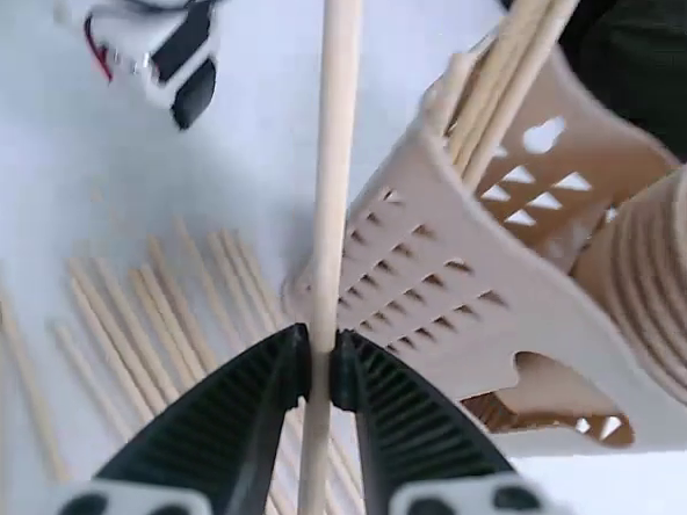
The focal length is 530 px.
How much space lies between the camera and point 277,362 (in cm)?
11.5

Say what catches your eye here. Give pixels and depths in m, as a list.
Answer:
- single wooden chopstick (338, 153): 0.115 m

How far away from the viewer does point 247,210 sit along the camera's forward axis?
31.1cm

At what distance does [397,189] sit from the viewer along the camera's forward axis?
181 mm

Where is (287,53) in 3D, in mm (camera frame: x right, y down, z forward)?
(-39, -142, 366)

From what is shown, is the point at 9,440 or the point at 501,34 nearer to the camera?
the point at 501,34

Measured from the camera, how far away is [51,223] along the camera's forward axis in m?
0.266

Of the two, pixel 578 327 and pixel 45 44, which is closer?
pixel 578 327

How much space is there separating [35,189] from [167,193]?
6.6 centimetres

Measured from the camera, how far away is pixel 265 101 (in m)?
0.345

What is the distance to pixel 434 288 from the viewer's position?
0.205 m

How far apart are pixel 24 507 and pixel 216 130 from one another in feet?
0.718

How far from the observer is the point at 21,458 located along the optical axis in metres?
0.227

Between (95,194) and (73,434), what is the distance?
0.403 feet

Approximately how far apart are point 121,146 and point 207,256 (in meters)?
0.081

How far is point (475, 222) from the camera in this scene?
0.545 ft

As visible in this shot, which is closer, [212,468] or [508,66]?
[212,468]

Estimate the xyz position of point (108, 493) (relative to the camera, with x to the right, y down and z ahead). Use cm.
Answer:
(-3.4, 3.4, 7.5)
